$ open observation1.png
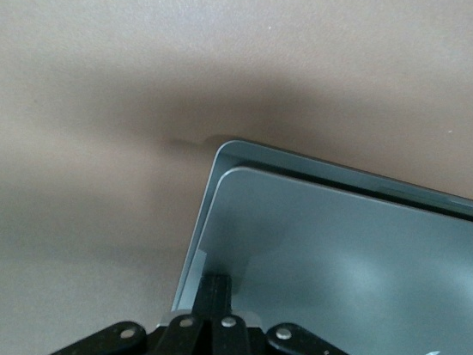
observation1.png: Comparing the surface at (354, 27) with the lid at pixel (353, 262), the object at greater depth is the lid at pixel (353, 262).
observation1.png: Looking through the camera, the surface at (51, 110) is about 0.145 m away.
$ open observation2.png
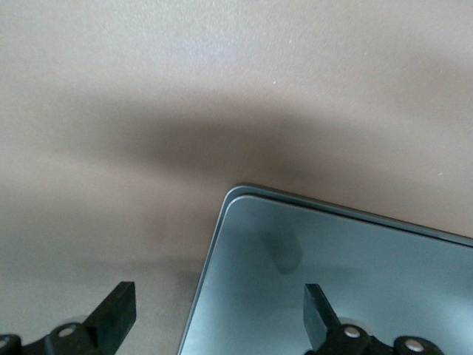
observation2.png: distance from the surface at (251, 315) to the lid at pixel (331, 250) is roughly 0.063 m
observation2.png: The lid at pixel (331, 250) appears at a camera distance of 0.161 m.
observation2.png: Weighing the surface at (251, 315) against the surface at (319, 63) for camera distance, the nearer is the surface at (319, 63).
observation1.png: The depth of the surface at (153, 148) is 0.157 m.
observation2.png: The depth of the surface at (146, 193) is 0.144 m.
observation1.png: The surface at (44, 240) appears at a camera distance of 0.171 m.
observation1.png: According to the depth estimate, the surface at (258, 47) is 0.143 m from the camera.
